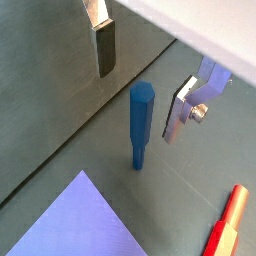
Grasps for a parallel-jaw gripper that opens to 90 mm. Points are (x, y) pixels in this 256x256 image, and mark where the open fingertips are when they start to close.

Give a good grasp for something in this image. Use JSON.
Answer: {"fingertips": [[119, 119], [162, 124]]}

